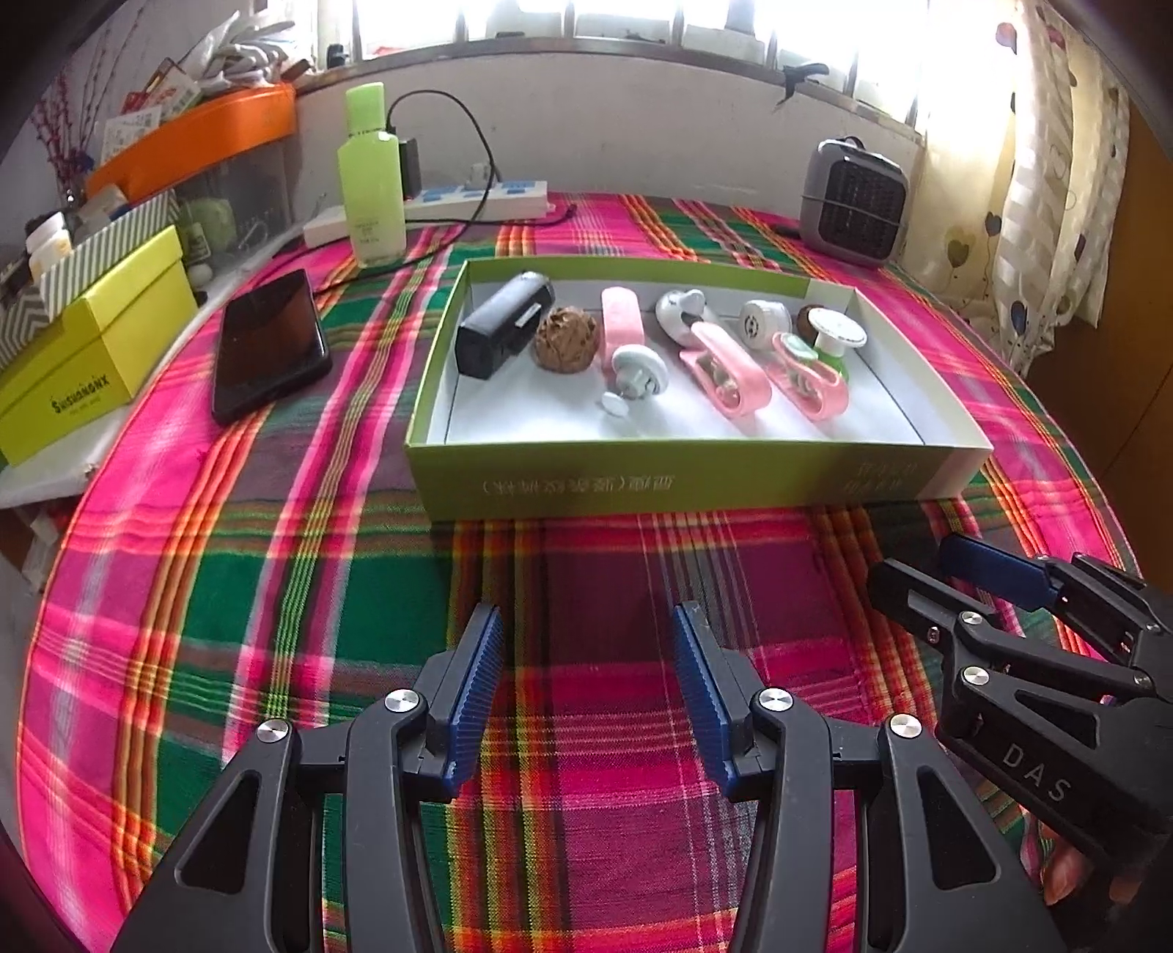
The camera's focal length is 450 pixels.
Going by the photo, to move the brown wrinkled ball to where the plaid cloth at pixel 221,602 is, would you go right or left? -> left
From what you can see on screen, is the small white disc up or down from the plaid cloth at pixel 221,602? -> up
Answer farther or closer: relative to the camera, which way must the white rounded shell move to reach the plaid cloth at pixel 221,602? -> closer
Is the brown wrinkled ball less than 70 millimetres in width? -> yes
To reach the plaid cloth at pixel 221,602, which vertical direction in the picture must the white rounded shell travel? -> down
